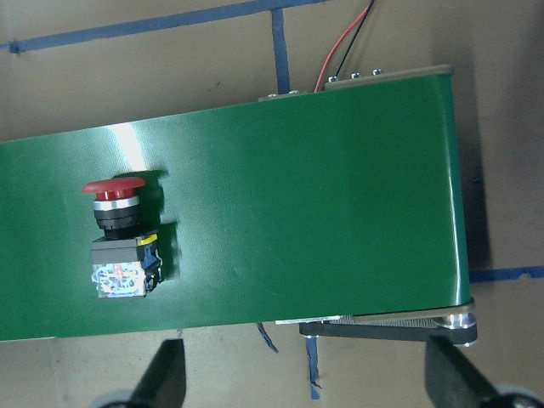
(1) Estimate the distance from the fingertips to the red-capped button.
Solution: 17.2 cm
